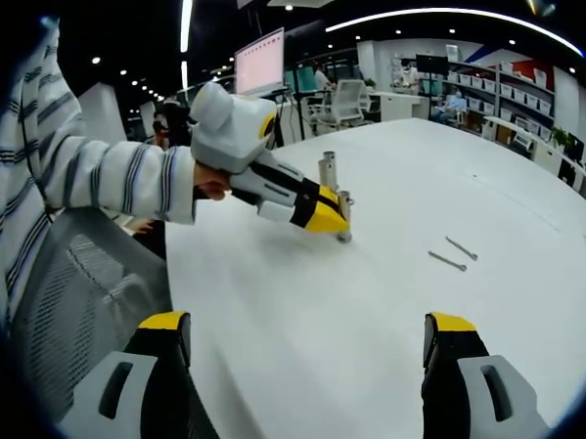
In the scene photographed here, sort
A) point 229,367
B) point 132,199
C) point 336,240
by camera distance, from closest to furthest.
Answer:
1. point 229,367
2. point 132,199
3. point 336,240

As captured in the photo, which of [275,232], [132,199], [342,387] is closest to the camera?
[342,387]

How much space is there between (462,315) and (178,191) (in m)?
0.307

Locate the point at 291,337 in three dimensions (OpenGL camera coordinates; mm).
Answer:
(-2, -101, -157)

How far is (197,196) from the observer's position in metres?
0.217

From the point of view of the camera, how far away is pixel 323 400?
108mm

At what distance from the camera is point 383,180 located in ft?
1.145

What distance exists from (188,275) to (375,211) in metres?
0.268

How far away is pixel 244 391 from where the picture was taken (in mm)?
119

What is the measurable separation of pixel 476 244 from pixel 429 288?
11.1cm

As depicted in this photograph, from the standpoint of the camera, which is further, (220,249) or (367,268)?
(220,249)

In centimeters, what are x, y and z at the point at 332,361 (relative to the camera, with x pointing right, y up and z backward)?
(3.0, -11.2, -13.4)

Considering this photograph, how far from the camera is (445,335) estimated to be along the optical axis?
66 mm

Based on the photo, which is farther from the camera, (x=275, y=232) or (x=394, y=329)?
(x=275, y=232)

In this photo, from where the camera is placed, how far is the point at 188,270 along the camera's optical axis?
0.241m

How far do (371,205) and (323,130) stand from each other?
111.50 inches

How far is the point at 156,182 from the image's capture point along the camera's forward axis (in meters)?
0.179

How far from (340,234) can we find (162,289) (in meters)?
0.244

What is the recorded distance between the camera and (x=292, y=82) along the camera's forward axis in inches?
64.86

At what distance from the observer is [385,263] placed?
0.204m

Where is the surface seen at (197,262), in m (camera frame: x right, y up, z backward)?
(-0.128, -0.056, -0.251)

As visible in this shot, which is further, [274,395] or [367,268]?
[367,268]

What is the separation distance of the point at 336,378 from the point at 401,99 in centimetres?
362.0
